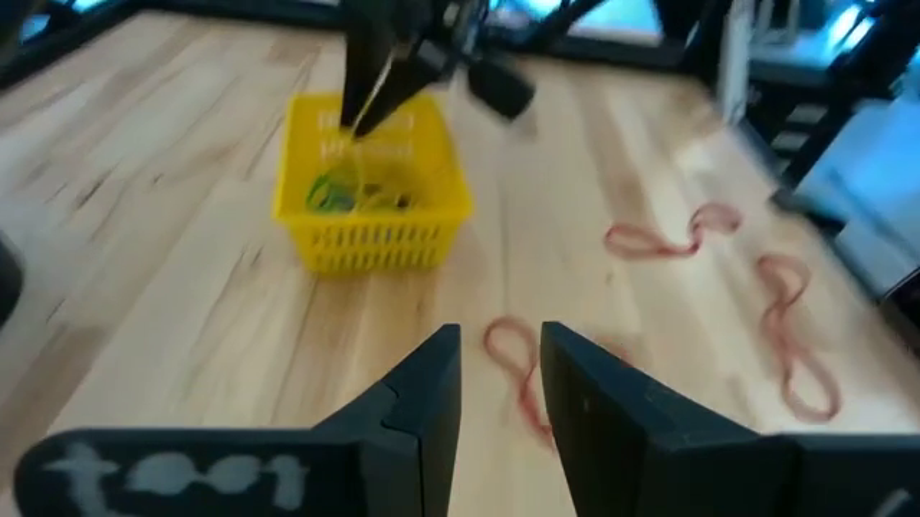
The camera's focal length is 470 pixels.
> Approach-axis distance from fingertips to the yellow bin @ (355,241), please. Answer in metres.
0.170
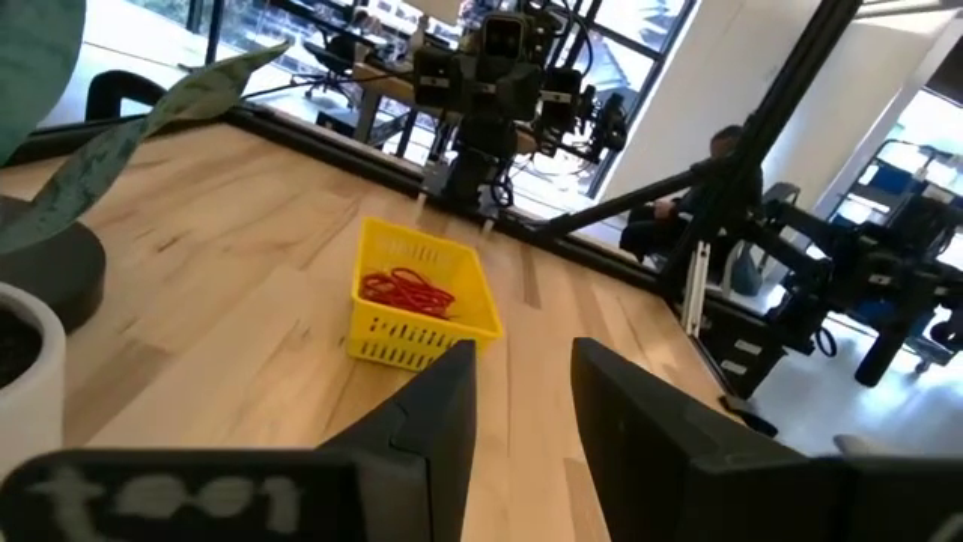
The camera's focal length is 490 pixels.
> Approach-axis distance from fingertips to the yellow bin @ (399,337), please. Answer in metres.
0.217
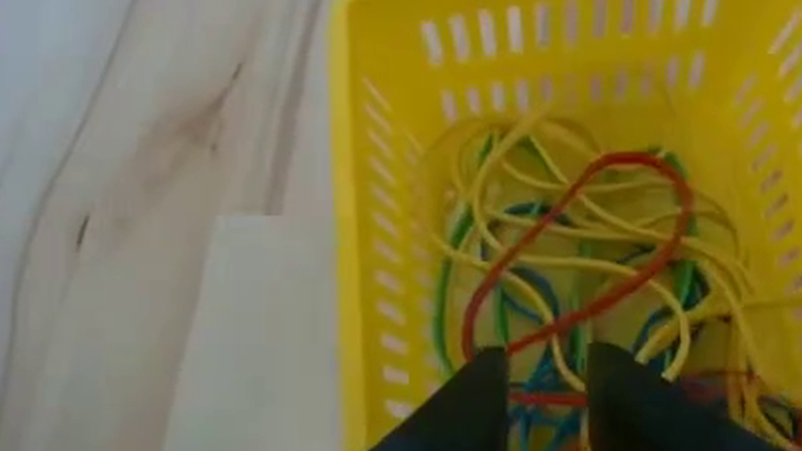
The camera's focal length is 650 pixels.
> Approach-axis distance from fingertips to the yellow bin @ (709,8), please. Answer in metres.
0.078
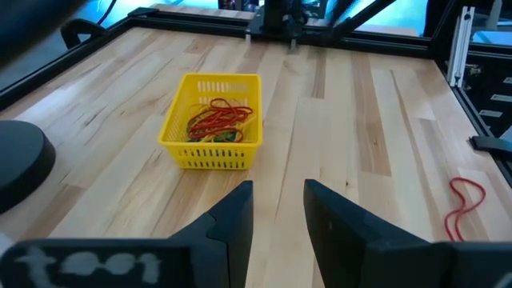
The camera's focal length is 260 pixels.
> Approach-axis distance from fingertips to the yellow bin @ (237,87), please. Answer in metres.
0.303
